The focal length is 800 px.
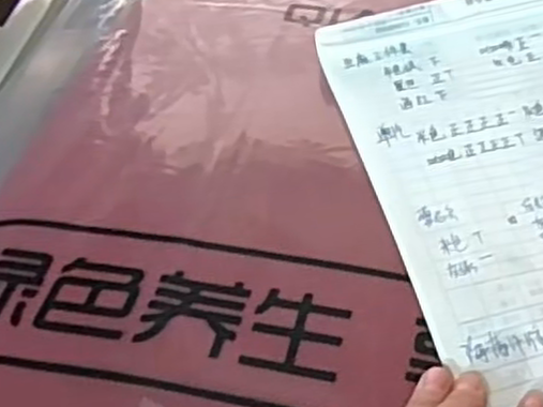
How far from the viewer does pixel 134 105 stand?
0.43 meters

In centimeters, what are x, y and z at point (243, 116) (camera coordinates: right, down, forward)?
(-1.3, -4.4, 40.7)

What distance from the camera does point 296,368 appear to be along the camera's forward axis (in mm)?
313

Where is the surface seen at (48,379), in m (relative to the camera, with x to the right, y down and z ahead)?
(-0.083, 0.067, 0.321)

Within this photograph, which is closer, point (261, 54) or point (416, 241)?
point (416, 241)

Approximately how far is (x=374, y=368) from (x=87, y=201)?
157 mm

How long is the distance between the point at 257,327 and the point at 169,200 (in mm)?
81

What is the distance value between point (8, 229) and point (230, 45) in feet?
0.50

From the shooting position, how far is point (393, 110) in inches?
15.16

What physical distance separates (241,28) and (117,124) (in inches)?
3.69

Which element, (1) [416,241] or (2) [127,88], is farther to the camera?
(2) [127,88]

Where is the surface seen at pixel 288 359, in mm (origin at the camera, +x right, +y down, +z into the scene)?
(7, 61, 316)

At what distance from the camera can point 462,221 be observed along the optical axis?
344 mm

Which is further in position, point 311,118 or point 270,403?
point 311,118

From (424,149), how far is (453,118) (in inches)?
1.02

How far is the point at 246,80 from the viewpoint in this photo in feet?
1.39

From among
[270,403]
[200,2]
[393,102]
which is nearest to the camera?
[270,403]

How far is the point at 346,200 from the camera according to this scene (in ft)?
1.19

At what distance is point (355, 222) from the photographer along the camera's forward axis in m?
0.35

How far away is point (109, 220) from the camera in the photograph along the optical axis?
371 mm

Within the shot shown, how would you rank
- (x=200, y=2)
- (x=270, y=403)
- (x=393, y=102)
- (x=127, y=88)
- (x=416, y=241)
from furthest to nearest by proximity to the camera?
(x=200, y=2)
(x=127, y=88)
(x=393, y=102)
(x=416, y=241)
(x=270, y=403)

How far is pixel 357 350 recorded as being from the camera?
314 millimetres

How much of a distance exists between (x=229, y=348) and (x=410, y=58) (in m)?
0.18
